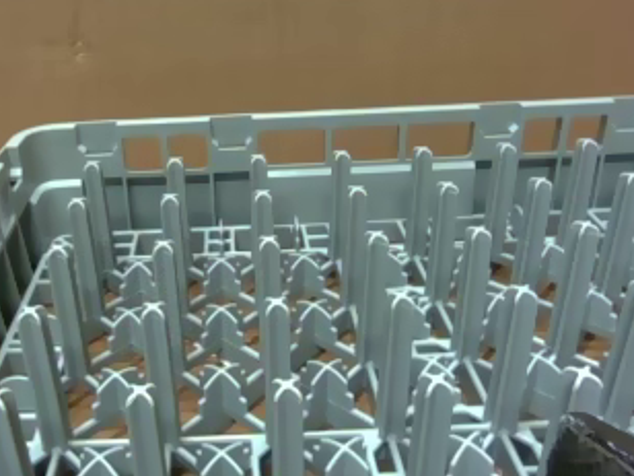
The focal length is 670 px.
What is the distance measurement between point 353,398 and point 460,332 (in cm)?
7.5

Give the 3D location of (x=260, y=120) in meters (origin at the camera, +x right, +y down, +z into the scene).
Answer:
(-0.039, -0.080, 0.452)

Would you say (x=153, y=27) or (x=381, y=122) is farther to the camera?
(x=153, y=27)

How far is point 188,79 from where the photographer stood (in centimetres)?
57.0

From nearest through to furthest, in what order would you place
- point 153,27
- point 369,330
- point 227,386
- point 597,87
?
point 227,386
point 369,330
point 153,27
point 597,87

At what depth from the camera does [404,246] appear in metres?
0.488

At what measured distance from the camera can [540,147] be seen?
529mm

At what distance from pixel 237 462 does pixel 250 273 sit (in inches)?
6.75

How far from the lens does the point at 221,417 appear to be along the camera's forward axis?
336 mm

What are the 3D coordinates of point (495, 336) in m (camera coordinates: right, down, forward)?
(0.099, 0.055, 0.397)

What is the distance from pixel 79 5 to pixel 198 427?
37.6 centimetres

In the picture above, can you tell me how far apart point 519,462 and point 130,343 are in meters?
0.218

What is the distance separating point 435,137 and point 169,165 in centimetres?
23.5

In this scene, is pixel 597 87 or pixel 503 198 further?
pixel 597 87

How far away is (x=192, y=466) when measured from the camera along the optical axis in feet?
1.007

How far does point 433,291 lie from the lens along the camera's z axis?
16.83 inches

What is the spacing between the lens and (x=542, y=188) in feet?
1.393

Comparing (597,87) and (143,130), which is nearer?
(143,130)

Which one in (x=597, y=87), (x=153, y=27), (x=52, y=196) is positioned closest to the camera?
(x=52, y=196)

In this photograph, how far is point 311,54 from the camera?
0.572 meters

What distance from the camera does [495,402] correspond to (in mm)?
335

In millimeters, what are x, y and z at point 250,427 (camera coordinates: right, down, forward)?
(-34, 93, 334)

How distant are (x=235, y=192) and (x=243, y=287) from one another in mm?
73
